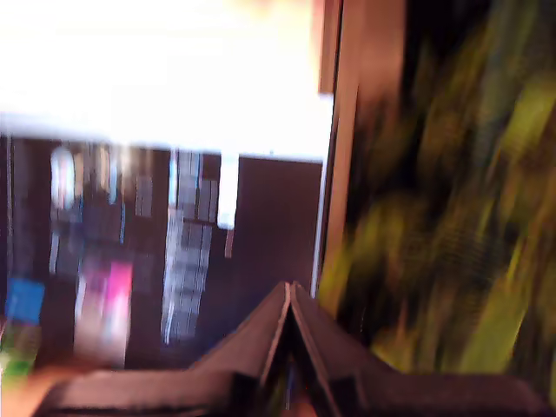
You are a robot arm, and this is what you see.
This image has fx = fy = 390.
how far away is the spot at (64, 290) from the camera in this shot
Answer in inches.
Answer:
21.5
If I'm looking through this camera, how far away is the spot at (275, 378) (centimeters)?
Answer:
9.8
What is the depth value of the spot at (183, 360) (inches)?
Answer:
19.8
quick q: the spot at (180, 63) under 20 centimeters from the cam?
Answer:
No.
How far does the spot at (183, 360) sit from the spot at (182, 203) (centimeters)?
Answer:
19.9
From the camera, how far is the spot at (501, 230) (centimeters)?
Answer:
42.8
